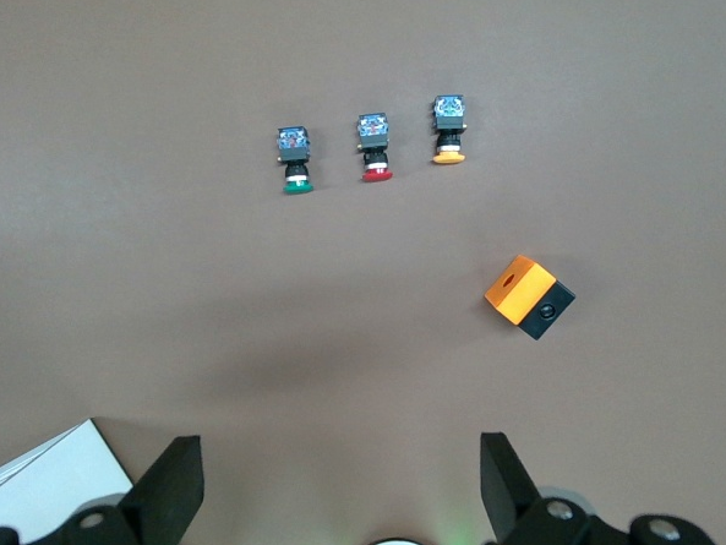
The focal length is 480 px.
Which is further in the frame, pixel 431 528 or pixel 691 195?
pixel 431 528

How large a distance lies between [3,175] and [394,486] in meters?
0.69

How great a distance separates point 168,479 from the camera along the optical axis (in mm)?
130

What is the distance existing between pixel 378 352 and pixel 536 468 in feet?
0.93

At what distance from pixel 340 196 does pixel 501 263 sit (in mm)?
229

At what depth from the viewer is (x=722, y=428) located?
0.64 m

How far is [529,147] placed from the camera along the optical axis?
0.59 meters

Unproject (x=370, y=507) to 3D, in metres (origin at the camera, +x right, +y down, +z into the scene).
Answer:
(0.011, 0.346, 0.695)

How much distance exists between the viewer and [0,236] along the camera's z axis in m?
0.65

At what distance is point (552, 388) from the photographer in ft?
2.13

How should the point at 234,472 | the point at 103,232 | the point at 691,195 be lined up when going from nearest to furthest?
the point at 691,195, the point at 103,232, the point at 234,472

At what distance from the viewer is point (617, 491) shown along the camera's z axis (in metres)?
0.67

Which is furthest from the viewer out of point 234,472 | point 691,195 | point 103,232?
point 234,472

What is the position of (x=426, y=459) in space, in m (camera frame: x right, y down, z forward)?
(0.091, 0.269, 0.677)

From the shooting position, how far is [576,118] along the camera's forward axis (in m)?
0.58

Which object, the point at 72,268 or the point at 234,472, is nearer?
the point at 72,268

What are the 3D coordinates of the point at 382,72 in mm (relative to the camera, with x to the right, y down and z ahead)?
(25, -249, 587)

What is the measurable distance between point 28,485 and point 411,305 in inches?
19.71

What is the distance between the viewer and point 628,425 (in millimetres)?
651

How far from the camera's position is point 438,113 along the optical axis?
1.870 ft

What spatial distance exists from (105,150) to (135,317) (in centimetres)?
22.8

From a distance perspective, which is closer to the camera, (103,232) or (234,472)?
(103,232)

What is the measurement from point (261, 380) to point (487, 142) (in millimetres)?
442
